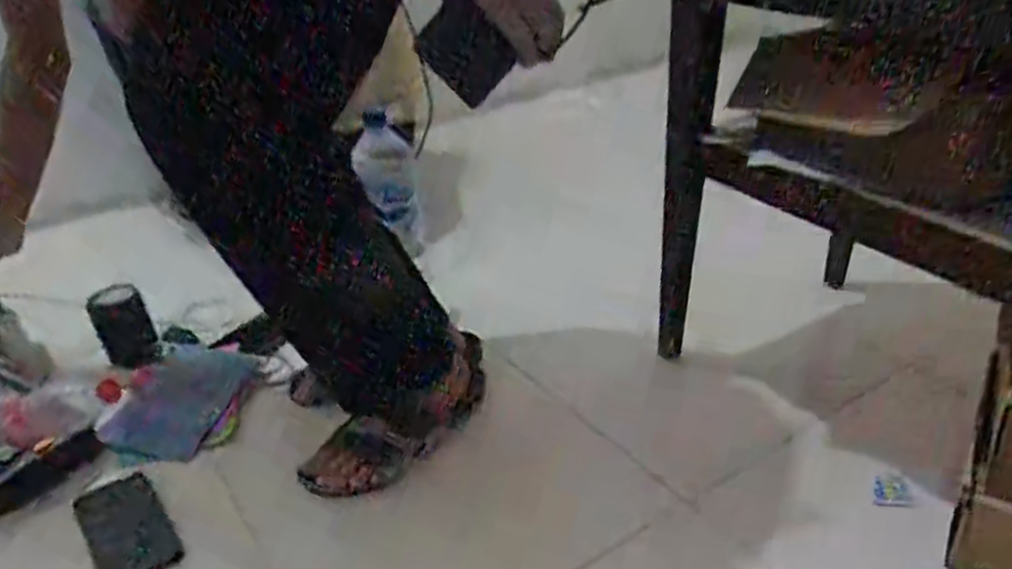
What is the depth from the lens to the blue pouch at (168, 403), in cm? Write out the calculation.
Edge pixels: (97, 435), (261, 359)
True size parallel to the image plane ~ 24.9 cm
Size in the image = sqrt((261 - 97)**2 + (435 - 359)**2) = 181 px
Focal length ~ 750 px
Distance from the camera = focal length * true size / size in the image = 750 * 24.9 / 181 = 103.2 cm
